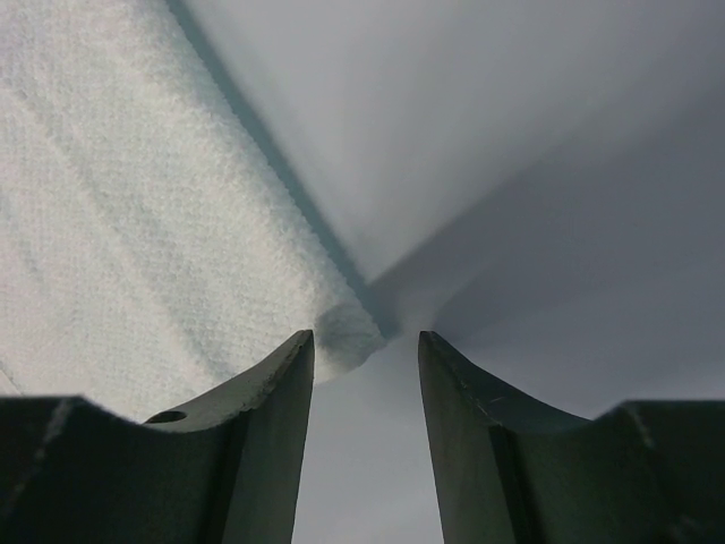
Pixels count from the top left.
Q: Which of pixel (637, 138) and pixel (125, 24) is at the greater distance from the camera?
a) pixel (637, 138) b) pixel (125, 24)
A: b)
Q: From where this photo was taken, how far away is pixel (82, 366)?
a) 24.4 centimeters b) 43.7 centimeters
A: a)
Q: I'm trying to figure out if pixel (372, 77) or pixel (399, 283) is closer to the camera. Which?
a) pixel (372, 77) b) pixel (399, 283)
A: a)
Q: What's the distance from my viewpoint to pixel (73, 243)?
a) 20.5 centimeters b) 38.1 centimeters
A: a)
